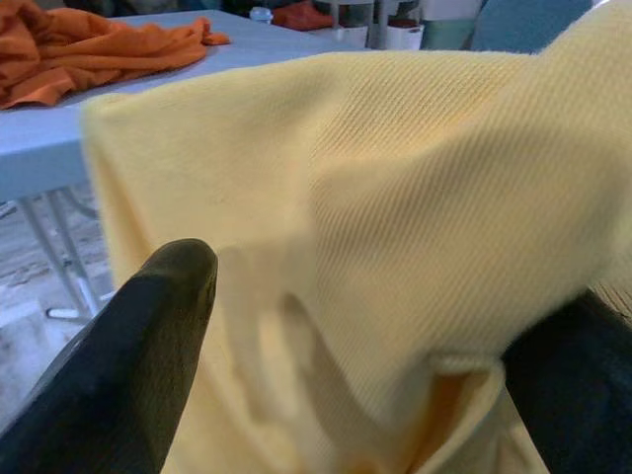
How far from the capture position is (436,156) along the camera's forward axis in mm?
66

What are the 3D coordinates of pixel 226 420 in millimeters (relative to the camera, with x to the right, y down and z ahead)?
(-32, 64, 137)

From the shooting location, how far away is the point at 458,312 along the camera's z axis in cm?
6.4

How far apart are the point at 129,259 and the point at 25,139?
31.7 centimetres

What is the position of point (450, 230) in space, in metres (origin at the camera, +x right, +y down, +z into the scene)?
(0.021, -0.001, 0.065)

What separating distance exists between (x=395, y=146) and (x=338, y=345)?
4.2cm

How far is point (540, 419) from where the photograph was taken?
6.9 centimetres

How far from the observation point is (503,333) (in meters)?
0.065

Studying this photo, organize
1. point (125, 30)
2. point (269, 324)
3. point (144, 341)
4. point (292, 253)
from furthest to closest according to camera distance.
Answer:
point (125, 30), point (269, 324), point (292, 253), point (144, 341)

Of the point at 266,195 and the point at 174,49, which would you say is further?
the point at 174,49

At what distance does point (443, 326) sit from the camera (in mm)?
65

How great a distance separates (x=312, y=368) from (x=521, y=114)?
0.074 m

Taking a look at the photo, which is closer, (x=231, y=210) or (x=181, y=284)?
(x=181, y=284)

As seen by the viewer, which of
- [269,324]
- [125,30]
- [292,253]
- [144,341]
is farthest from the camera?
[125,30]

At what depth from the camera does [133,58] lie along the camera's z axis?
1.670 ft

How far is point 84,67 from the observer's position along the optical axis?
0.465 meters

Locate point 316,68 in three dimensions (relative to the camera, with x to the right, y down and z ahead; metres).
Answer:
(-0.001, -0.037, 0.090)

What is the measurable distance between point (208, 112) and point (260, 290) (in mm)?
50

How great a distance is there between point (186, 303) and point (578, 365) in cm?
6.8

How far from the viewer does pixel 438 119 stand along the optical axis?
74mm

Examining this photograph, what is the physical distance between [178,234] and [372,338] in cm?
7.2

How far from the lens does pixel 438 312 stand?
0.065 m

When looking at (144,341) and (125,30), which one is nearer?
(144,341)
